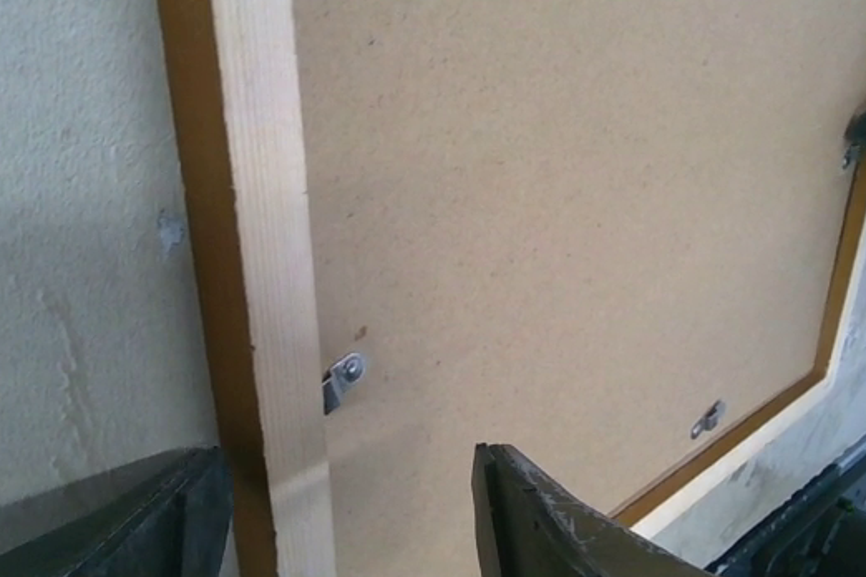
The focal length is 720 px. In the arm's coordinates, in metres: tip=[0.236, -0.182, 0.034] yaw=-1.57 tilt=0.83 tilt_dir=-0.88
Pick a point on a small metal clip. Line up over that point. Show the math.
Small metal clip: pixel (342, 375)
Where the gripper would land: (329, 446)
Gap right in the image ≈ 0.009 m
Gap up in the image ≈ 0.013 m
Image right, in the arm's axes = (cos(yaw), sin(yaw)) = (cos(-1.57), sin(-1.57)) = (0.001, -1.000)
Image up, in the arm's axes = (-sin(yaw), cos(yaw)) = (1.000, 0.001)
Move = gap right × image right + gap up × image up = 0.009 × (0.001, -1.000) + 0.013 × (1.000, 0.001) = (0.013, -0.009) m
New position = tip + move = (0.236, -0.182) + (0.013, -0.009) = (0.249, -0.191) m
Distance to move = √(0.013² + (-0.009)²) = 0.016 m
Lined up already (within 0.02 m)? 0.016 < 0.02, so yes
